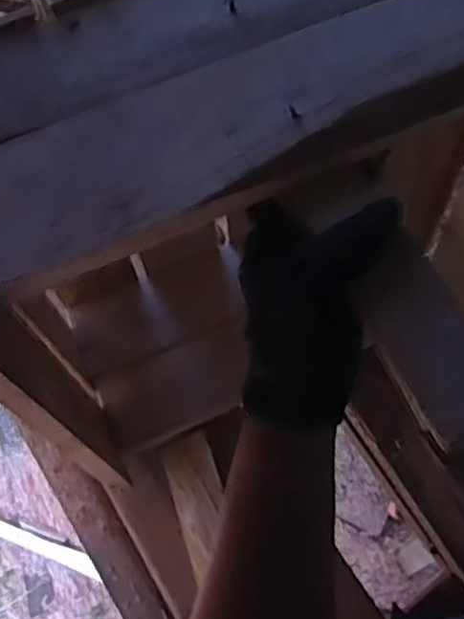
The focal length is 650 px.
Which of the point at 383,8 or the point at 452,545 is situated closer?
the point at 383,8

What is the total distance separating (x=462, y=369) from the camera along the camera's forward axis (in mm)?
334

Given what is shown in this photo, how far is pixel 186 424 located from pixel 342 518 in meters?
0.701

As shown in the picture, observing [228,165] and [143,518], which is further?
[143,518]

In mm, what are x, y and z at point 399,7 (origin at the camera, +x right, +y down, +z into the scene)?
(108, -193, 411)

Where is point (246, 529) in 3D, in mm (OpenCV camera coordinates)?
(9, 134, 398)

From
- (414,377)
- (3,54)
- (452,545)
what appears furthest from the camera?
(452,545)

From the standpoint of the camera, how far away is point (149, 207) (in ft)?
1.199

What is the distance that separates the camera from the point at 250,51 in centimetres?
39.9

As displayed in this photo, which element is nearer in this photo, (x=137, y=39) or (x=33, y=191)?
(x=33, y=191)

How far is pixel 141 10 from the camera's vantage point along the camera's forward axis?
0.422m

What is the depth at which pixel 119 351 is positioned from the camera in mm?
723

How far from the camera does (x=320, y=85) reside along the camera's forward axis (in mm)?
386

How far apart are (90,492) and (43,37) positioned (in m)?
0.466

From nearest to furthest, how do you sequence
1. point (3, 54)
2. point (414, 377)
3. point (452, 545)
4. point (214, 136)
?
point (414, 377), point (214, 136), point (3, 54), point (452, 545)

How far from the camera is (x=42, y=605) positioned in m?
1.685

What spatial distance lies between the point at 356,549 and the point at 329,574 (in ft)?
3.072

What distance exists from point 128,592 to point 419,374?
0.460 m

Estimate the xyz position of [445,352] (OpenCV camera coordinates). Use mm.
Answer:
(112, 23, 339)

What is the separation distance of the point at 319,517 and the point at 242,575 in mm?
59

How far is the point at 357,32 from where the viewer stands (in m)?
0.404

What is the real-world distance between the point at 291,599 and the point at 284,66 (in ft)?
1.067

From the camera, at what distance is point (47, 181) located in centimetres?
37.4
